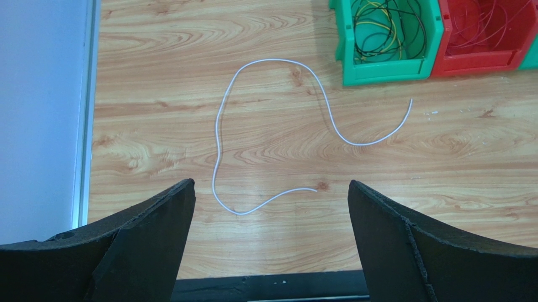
[request] Camera view: the red plastic bin at column 473, row 42 left or right of the gripper?
[reply] right
[request] Give the along-axis distance from the fingertip plane to the red plastic bin at column 473, row 42. Round it.
[reply] 31 centimetres
